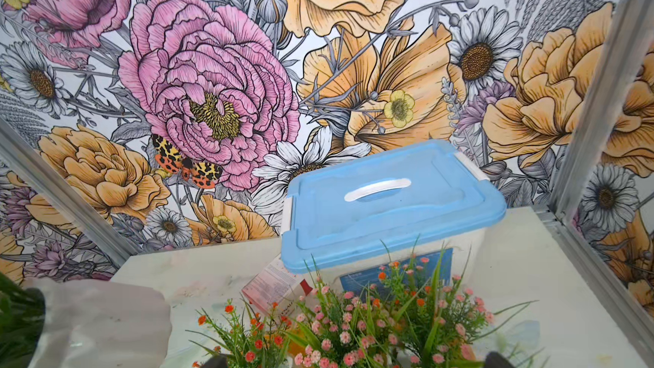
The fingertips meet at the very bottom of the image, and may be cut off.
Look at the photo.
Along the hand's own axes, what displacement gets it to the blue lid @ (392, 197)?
6.0 centimetres to the right / 5.7 centimetres down / 30.4 centimetres forward

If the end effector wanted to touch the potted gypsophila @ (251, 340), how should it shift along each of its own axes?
13.0 centimetres to the left / 18.3 centimetres down / 16.2 centimetres forward

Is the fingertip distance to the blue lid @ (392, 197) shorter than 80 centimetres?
yes

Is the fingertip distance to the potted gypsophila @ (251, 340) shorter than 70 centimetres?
yes

